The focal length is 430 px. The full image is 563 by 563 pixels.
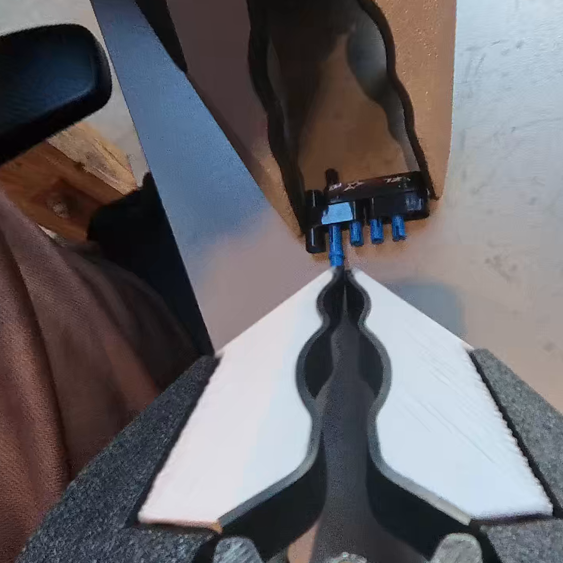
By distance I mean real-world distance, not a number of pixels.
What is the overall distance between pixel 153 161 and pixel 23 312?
85mm

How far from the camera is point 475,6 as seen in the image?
6.97 inches

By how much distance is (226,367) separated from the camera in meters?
0.09

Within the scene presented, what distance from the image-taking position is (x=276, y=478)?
0.220 ft

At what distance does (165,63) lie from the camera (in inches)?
9.13

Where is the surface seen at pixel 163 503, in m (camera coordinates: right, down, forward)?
(-0.017, 0.034, 0.067)

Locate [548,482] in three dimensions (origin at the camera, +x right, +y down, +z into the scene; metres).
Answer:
(0.043, 0.032, 0.060)

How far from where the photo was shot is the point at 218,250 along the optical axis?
0.19 meters

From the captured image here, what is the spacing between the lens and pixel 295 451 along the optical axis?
7.2 centimetres

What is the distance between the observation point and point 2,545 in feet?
0.48

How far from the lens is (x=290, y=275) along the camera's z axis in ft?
0.56

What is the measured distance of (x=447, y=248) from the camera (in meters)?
0.15

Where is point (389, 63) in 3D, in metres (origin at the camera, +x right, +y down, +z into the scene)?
(0.036, -0.068, 0.139)
